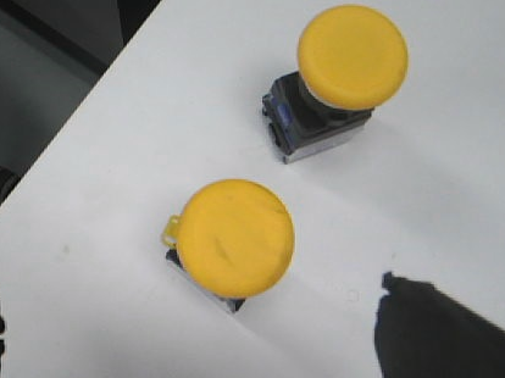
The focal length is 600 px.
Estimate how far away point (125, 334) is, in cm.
25.4
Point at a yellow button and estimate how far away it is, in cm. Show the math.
Location: (353, 57)
Edges: (298, 57), (406, 57)
Size in pixels = 406 - 298 = 108 px
True size ≈ 3.7 cm
Distance from the camera = focal length · true size / size in pixels = 600 · 3.7 / 108 = 20.6 cm
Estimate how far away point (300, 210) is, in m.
0.270
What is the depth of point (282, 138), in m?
0.260
